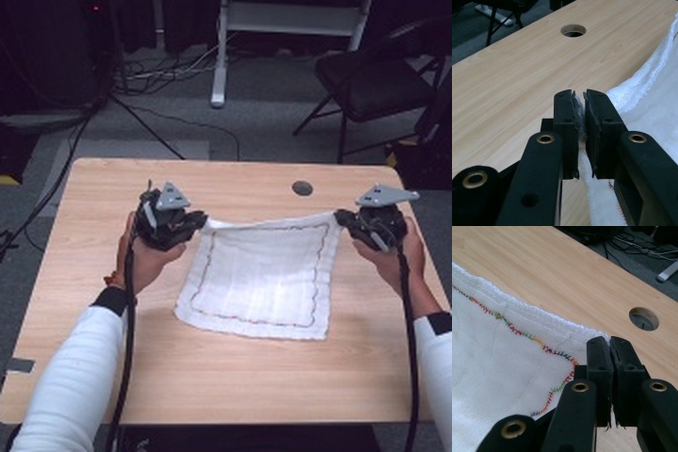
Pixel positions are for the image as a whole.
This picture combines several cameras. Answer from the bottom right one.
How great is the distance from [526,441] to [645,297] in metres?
0.340

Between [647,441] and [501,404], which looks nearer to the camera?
[647,441]

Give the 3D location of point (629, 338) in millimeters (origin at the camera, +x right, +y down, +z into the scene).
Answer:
(91, -1, 281)

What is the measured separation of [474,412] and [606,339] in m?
0.155

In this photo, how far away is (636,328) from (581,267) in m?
0.155

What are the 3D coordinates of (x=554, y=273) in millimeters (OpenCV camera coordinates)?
(-17, -109, 345)

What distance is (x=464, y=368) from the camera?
0.698 ft

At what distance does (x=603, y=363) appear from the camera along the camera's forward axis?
7.9 centimetres

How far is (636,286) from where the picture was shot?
1.163ft

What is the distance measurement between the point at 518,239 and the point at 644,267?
1476 millimetres

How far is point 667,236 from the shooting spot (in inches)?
68.60

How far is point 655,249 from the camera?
5.764ft

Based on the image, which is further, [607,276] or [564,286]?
[607,276]

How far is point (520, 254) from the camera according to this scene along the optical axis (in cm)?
36.3

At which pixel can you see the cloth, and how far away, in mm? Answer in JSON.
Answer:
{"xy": [462, 367], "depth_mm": 214}

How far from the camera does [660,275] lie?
1.510 m

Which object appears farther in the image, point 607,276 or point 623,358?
point 607,276

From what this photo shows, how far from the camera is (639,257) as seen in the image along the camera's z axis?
5.525 feet
